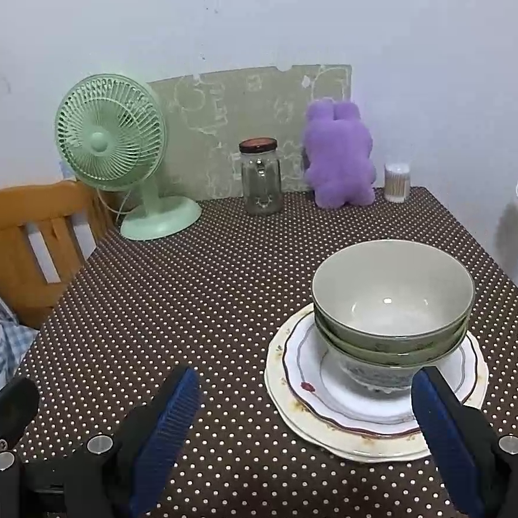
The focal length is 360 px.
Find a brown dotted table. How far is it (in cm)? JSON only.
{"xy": [190, 287], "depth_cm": 50.1}
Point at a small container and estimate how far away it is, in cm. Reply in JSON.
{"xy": [398, 181], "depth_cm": 70.0}
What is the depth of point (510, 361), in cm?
35.1
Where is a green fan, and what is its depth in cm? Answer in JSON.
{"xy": [111, 152], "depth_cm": 50.5}
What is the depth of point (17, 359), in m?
0.711
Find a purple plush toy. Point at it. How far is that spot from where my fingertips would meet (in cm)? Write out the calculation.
Where the fingertips would meet: at (306, 376), depth ≈ 12.9 cm
Purple plush toy: at (340, 158), depth ≈ 66.5 cm
Forward = object depth - fingertip depth = 66.5 - 12.9 = 53.6 cm
Right of the fingertips ≈ 7.0 cm
Down from the fingertips ≈ -26.3 cm
Total distance = √(forward² + right² + down²) = √(53.6² + 7.0² + (-26.3)²) = 60.1 cm
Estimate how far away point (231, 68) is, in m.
0.641
